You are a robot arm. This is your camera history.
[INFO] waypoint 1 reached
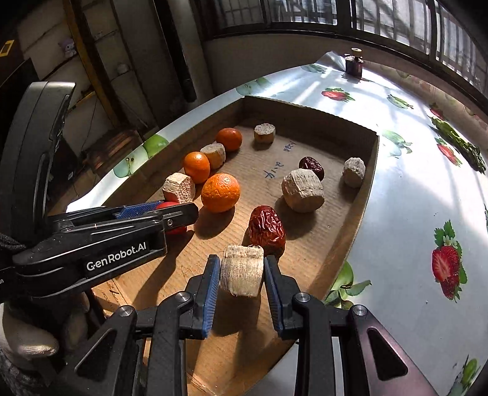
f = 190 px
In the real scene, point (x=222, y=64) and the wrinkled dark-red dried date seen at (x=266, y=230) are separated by 193 cm, point to point.
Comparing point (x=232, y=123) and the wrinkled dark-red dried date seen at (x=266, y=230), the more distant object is point (x=232, y=123).
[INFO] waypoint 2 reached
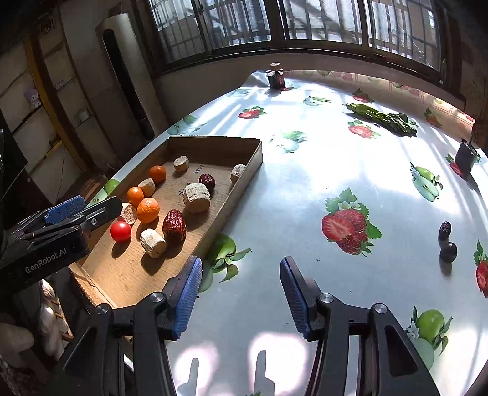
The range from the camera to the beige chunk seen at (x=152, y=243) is 19 cm.
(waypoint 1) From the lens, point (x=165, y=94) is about 162 cm away.
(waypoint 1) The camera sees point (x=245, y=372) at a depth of 9 cm.
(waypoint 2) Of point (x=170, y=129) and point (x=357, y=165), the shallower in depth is point (x=357, y=165).
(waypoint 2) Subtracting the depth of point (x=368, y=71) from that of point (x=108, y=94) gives 52 cm.
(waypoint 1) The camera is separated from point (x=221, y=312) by 12 cm.
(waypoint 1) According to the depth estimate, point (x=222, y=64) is 152 cm from the camera.
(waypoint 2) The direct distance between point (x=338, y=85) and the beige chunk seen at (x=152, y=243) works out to 69 cm.
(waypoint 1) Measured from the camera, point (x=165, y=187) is 17 cm away.
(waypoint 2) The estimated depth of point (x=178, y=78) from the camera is 149 cm.
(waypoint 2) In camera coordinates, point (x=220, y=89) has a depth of 143 cm.
